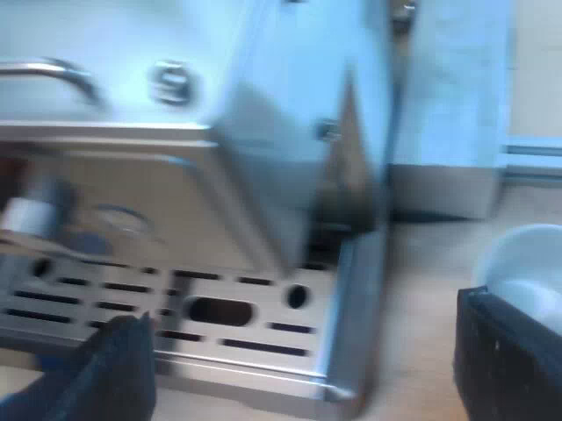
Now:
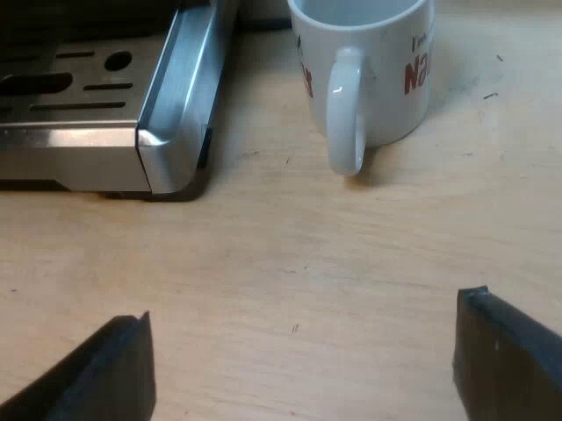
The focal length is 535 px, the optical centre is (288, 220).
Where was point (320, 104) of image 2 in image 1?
hidden
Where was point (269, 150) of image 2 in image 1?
[425, 371]
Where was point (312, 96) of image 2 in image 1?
hidden
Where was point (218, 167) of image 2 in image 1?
[378, 383]
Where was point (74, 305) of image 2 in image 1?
out of view
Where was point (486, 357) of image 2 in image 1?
on the gripper
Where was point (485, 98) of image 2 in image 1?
out of view
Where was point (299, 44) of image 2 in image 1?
hidden
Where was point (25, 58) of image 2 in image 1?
[207, 275]
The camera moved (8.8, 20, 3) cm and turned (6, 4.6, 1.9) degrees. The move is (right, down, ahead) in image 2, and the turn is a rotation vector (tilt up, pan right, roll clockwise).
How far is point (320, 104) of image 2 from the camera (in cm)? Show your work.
Same point in image 1: hidden, so can't triangulate
Estimated depth: about 33.6 cm
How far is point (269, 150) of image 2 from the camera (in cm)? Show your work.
Same point in image 1: (425, 371)
Lens distortion: small
With the camera's turn undone = (425, 371) rotated by (-6, -4.6, -1.9) degrees = (390, 426)
Shift in y = 426 - 150 = 276 px
Pixels from centre = 426 - 220 = 206 px
Depth = (focal length * move down - pixels from centre * move ahead) / shift = (535 * 20 - 206 * 3) / 276 = (10700 - 618) / 276 = 10082 / 276 = 36.5 cm
